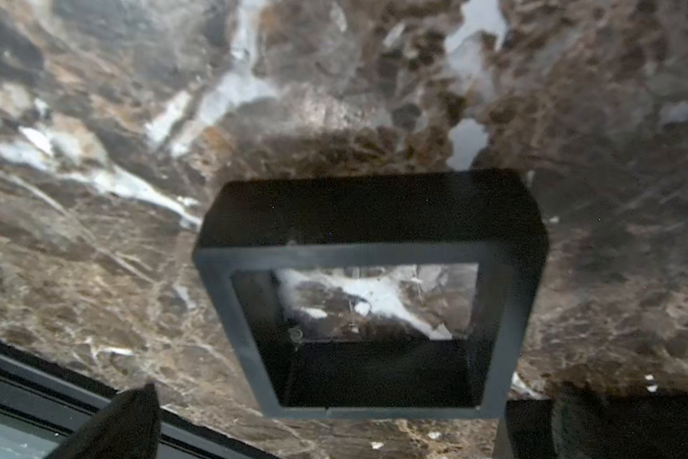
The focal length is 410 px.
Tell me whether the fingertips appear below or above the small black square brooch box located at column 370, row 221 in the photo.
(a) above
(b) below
(b) below
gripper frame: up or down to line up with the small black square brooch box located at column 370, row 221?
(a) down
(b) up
(b) up
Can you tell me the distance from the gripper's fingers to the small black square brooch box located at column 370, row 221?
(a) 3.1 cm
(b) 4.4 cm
(b) 4.4 cm
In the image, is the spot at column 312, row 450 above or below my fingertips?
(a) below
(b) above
(a) below
